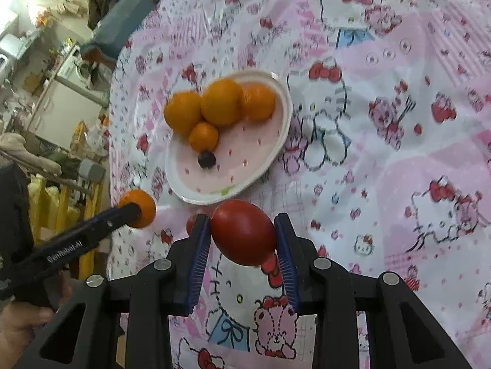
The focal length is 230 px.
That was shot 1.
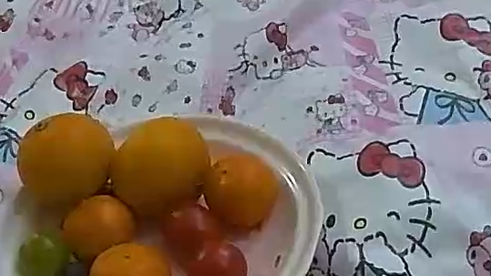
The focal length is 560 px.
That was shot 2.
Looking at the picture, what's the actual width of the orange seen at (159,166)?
I'd estimate 62mm.
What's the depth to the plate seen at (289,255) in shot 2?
291mm.
